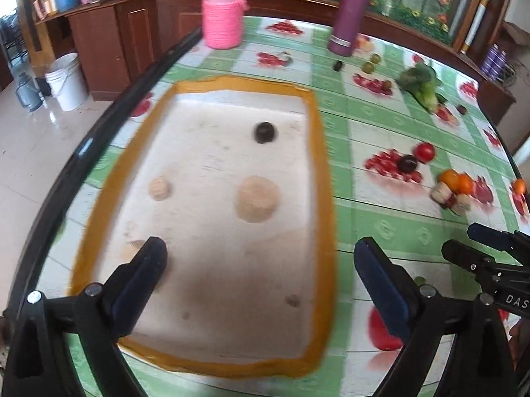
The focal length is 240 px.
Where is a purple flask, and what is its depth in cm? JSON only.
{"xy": [351, 11], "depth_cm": 38.8}
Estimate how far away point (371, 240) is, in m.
0.098
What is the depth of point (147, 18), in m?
1.069
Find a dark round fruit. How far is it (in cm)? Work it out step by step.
Position in the image: (265, 132)
Endpoints: (253, 132), (277, 132)
Apparent size = 277 - 253 = 24 px
Real size ≈ 2.7 cm
Depth = focal length * real size / apparent size = 240 * 2.7 / 24 = 27.0 cm
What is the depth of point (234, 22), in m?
0.386
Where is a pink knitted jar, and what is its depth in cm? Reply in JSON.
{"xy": [222, 15], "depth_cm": 36.6}
